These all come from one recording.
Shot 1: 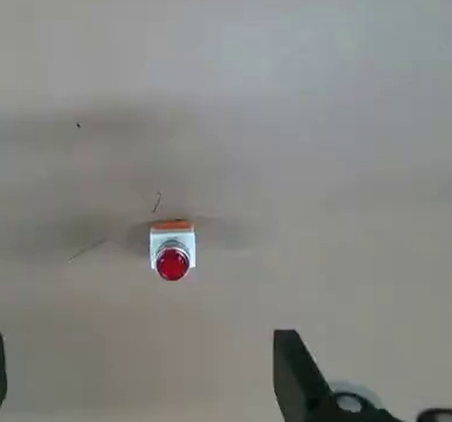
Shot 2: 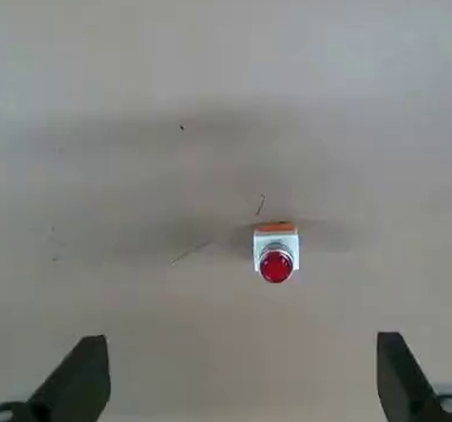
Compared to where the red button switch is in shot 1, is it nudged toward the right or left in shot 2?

right

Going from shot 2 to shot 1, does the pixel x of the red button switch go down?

yes

